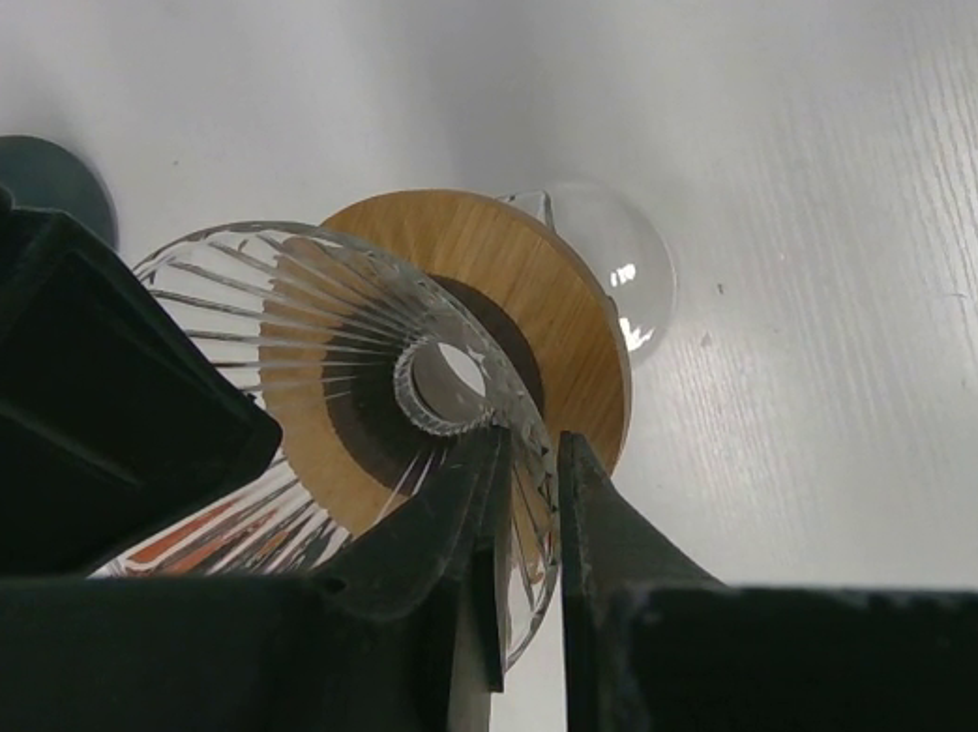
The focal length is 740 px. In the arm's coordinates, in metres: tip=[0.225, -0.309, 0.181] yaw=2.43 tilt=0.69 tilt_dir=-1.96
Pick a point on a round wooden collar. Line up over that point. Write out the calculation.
Round wooden collar: pixel (512, 272)
Spot straight below the gripper: (570, 410)
Error right in the image ≈ -0.014 m
Error up in the image ≈ 0.032 m
Image right, in the arm's axes = (cos(yaw), sin(yaw)) = (cos(2.43), sin(2.43)) = (-0.757, 0.653)
Image up, in the arm's axes = (-sin(yaw), cos(yaw)) = (-0.653, -0.757)
Move = error right · image right + error up · image up = -0.014 · (-0.757, 0.653) + 0.032 · (-0.653, -0.757) = (-0.010, -0.033) m
Goal = tip + move = (0.225, -0.309) + (-0.010, -0.033) = (0.215, -0.342) m
Length of the move = √((-0.010)² + (-0.033)²) = 0.034 m
Already lined up (within 0.02 m)? 0.034 ≥ 0.02, so no
